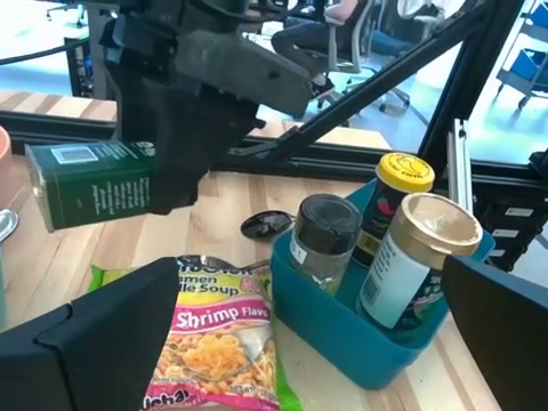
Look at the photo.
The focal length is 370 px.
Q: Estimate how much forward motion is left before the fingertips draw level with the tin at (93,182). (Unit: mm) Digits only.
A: 83
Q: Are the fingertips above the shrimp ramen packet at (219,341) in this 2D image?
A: Yes.
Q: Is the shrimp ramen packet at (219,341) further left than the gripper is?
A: Yes.
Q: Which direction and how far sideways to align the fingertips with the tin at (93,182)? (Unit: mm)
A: left: 107
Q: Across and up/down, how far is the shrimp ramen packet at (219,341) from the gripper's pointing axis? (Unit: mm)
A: left: 51 / down: 106
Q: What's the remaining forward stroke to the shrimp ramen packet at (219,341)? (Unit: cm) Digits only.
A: 9.8
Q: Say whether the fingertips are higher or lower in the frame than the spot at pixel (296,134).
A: Lower.
